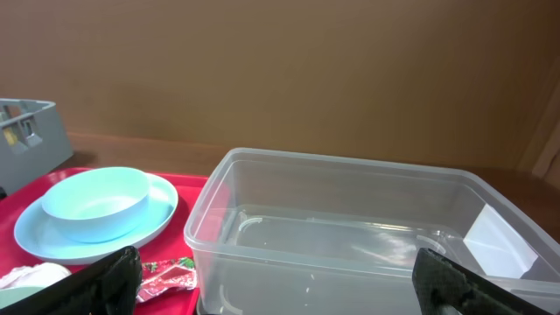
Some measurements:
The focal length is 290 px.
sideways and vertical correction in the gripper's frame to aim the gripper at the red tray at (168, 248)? left by 13.1 cm, down by 16.8 cm
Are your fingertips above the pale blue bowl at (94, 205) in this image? no
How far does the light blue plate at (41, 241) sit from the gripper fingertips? 36.3 cm
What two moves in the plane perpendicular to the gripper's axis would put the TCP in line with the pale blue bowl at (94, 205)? left by 26.1 cm, down by 15.7 cm
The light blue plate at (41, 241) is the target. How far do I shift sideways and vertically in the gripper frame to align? left by 27.5 cm, down by 15.3 cm
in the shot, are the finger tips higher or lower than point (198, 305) higher
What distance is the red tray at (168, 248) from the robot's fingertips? 28.4 cm
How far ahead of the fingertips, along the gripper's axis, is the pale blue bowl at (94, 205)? 25.9 cm
